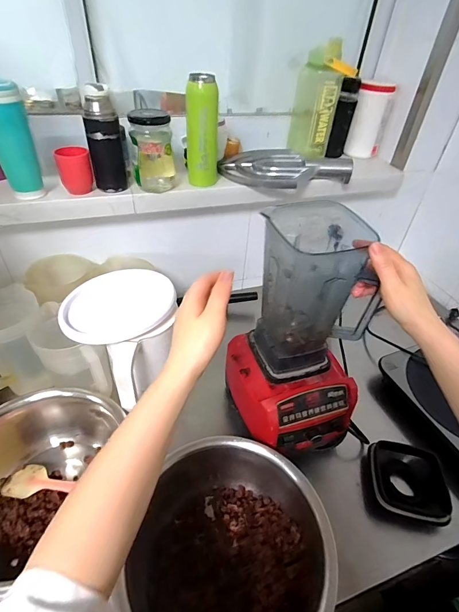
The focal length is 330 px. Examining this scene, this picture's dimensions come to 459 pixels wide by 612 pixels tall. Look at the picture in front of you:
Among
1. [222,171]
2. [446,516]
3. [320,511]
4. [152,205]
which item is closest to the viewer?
[320,511]

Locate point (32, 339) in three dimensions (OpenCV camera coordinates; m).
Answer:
(-0.356, 0.061, 0.602)

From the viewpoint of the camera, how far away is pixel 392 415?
31.26 inches

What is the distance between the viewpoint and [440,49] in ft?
2.697

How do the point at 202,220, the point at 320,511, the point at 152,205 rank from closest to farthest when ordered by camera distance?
the point at 320,511
the point at 152,205
the point at 202,220

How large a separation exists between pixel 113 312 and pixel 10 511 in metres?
0.359

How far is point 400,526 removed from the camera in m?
0.604

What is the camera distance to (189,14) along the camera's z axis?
0.765 m

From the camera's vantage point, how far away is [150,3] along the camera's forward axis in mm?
725

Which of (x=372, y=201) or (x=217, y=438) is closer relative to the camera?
(x=217, y=438)

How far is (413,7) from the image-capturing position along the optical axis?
852mm

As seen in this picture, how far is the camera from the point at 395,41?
2.981 feet

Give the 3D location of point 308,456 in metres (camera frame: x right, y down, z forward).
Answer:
(0.173, 0.327, 0.726)

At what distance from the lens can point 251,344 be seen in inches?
25.26

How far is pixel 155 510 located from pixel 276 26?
1126 millimetres

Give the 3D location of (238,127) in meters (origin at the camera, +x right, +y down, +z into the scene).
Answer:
(0.026, -0.499, 0.932)

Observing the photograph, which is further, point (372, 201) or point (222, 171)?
point (372, 201)

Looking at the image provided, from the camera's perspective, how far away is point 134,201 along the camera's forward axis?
2.434ft

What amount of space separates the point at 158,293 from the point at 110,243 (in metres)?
0.391

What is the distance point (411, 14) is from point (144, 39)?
27.02 inches

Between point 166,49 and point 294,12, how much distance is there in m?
0.349

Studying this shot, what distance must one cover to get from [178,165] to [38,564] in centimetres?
82.2

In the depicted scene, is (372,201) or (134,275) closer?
(134,275)
